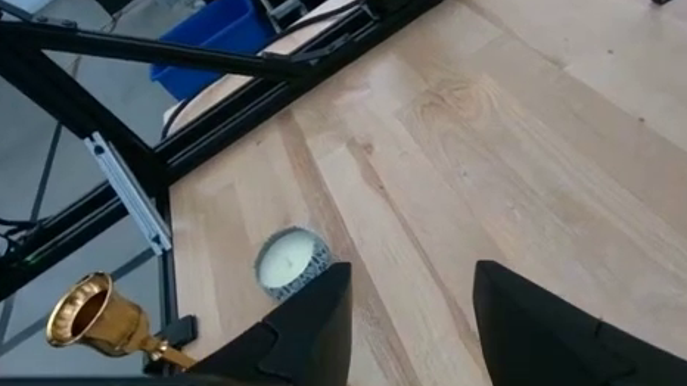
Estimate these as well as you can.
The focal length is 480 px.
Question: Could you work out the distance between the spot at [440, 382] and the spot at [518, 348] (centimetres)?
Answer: ~24.3 centimetres

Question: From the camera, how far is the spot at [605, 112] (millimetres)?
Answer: ~362 millimetres

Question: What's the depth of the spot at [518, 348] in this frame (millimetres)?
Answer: ~79 millimetres

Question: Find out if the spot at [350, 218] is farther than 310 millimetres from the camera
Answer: Yes

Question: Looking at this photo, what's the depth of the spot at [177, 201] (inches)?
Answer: ~22.9 inches

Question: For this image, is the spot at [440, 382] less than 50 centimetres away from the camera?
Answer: Yes

